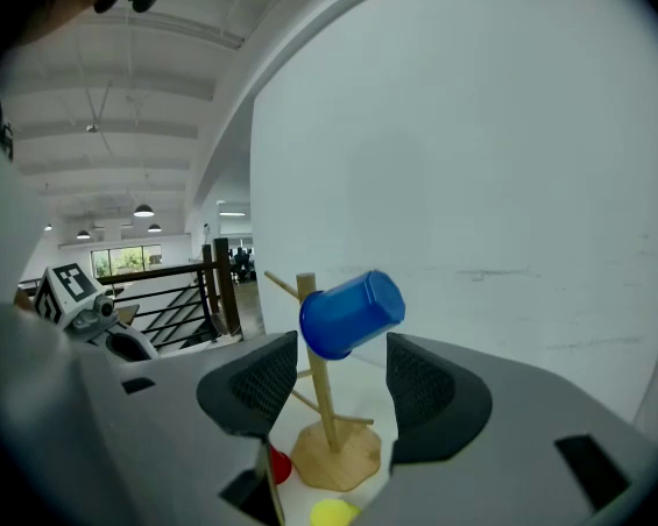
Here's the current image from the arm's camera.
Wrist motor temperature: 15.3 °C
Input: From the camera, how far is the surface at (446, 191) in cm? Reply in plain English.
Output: It's 28.9 centimeters away.
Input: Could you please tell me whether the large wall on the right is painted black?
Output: No, the wall on the right is white.
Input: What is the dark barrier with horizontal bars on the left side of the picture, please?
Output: A railing
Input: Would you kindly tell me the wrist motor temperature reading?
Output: 15.3 °C
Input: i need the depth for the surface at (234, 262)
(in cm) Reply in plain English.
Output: I'd say 535.6 centimeters.
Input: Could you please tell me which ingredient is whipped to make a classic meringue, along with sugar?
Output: Egg whites
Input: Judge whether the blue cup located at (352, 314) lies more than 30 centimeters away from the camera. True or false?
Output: False
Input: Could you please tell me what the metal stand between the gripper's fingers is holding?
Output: The stand is actually made of wood, and a blue cup is hanging on it.
